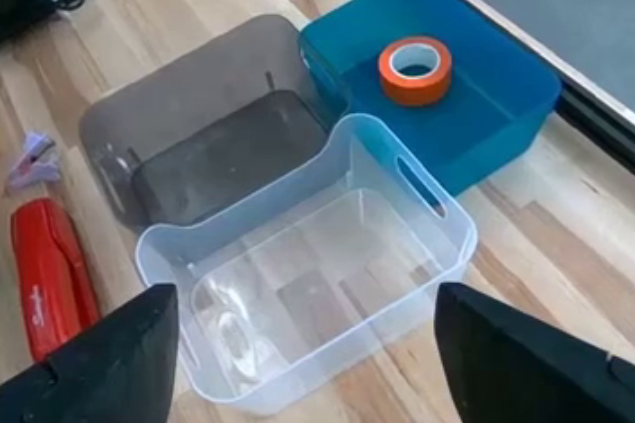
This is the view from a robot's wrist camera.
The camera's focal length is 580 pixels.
The approach depth from the fingertips to the blue tray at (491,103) is about 40 cm.
The side of the gripper that the blue tray is on is the right.
